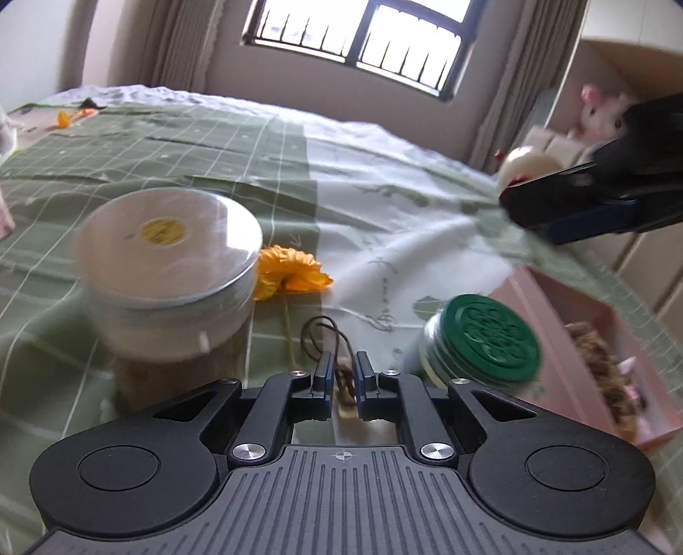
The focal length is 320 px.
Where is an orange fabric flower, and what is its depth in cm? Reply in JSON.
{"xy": [290, 273], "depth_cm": 23.5}
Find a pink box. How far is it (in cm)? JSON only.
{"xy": [561, 361], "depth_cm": 18.6}
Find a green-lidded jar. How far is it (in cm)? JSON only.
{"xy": [482, 341], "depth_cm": 14.7}
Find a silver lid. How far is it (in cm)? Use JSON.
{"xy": [171, 265], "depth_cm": 9.1}
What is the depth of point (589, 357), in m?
0.203
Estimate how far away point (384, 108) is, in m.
1.806
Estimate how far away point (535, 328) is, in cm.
22.3
